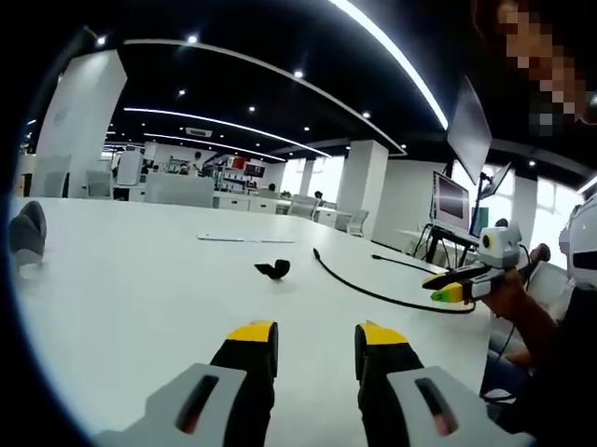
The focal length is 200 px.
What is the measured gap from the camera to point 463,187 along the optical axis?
0.789 meters

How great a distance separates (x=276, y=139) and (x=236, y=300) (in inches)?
237.20

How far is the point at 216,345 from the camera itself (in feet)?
0.489

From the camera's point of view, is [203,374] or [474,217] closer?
[203,374]

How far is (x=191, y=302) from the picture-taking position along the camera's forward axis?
20.2 centimetres

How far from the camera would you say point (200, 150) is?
5444mm

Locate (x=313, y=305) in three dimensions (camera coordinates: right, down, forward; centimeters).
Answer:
(0.3, 11.1, 27.0)

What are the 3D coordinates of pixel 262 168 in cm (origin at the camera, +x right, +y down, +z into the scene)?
(-141.0, -176.1, 535.4)

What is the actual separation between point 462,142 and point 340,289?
749 millimetres

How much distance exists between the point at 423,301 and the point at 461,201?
0.738 metres

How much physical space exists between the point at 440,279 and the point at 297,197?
2.694m

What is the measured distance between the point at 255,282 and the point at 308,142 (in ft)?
19.406

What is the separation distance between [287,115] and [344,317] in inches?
182.58

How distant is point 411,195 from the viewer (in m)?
4.860

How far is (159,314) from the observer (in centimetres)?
15.7

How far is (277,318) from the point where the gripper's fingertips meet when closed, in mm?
124

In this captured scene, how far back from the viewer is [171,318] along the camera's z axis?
160 mm

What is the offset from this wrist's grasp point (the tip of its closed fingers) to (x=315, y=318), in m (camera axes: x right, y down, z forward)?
(0.008, 0.067, 0.115)

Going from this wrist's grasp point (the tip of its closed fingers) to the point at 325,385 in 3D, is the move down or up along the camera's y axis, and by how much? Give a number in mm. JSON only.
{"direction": "down", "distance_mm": 85}

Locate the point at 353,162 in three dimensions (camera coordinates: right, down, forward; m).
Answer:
(1.016, -1.647, 4.588)

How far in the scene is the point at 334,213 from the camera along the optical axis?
3.441m

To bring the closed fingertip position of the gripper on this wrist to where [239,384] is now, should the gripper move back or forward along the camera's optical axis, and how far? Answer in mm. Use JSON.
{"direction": "back", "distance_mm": 76}

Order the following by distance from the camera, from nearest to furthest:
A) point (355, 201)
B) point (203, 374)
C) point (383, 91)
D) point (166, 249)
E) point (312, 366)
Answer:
1. point (203, 374)
2. point (312, 366)
3. point (166, 249)
4. point (383, 91)
5. point (355, 201)

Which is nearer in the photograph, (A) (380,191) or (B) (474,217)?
(B) (474,217)

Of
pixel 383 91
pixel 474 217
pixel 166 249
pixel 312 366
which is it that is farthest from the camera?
pixel 383 91

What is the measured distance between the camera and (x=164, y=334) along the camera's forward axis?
0.435 ft

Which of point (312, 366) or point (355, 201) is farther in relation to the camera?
point (355, 201)
